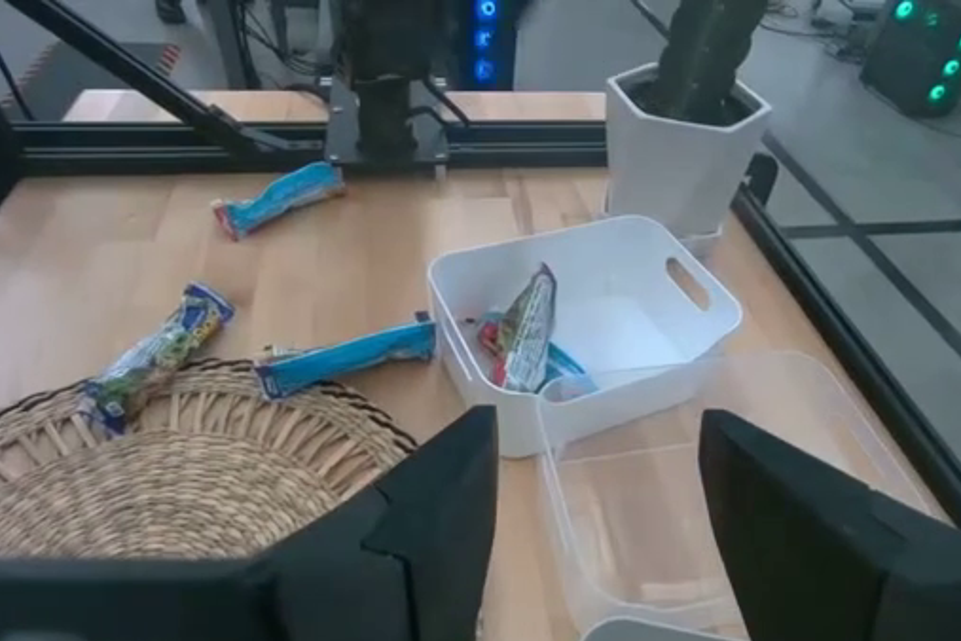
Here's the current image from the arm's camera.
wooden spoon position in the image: no wooden spoon in view
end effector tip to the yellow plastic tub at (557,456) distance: not in view
can see the white tub: 1
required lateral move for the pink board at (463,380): not in this picture
